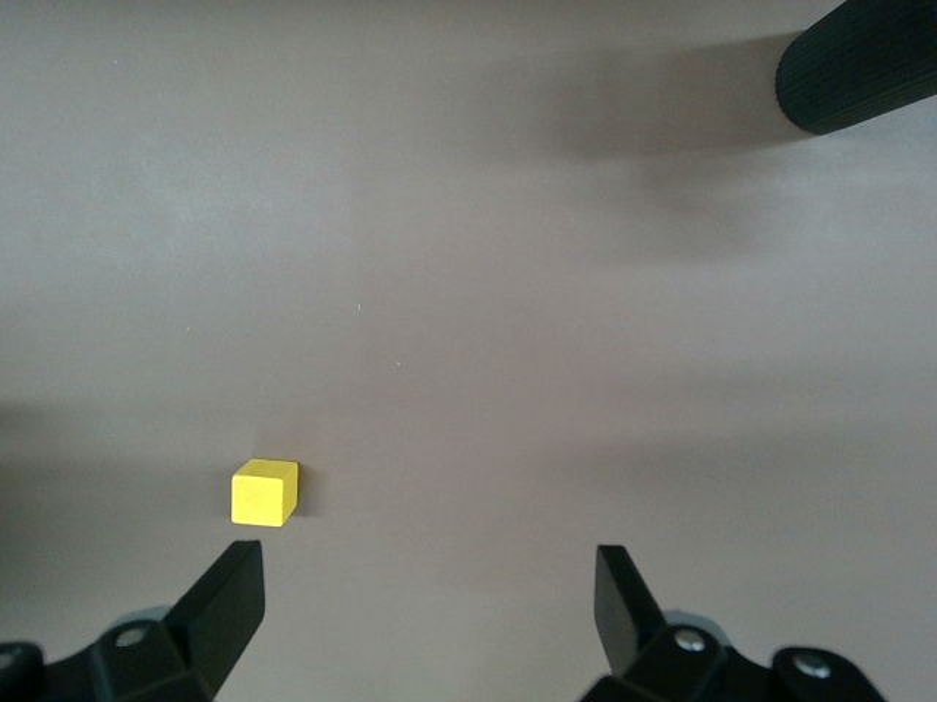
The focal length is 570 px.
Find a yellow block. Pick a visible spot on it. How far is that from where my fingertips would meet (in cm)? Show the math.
Where the fingertips would meet: pixel (434, 559), depth ≈ 16.4 cm
Yellow block: pixel (265, 483), depth ≈ 53.4 cm
Forward = object depth − fingertip depth = 53.4 − 16.4 = 37.0 cm
Right of the fingertips ≈ -18.4 cm
Down from the fingertips ≈ 6.3 cm
Straight-line distance = √(forward² + right² + down²) = √(37.0² + (-18.4)² + 6.3²) = 41.8 cm
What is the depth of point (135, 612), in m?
0.61
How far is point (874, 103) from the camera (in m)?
0.43
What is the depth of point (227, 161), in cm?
53.7
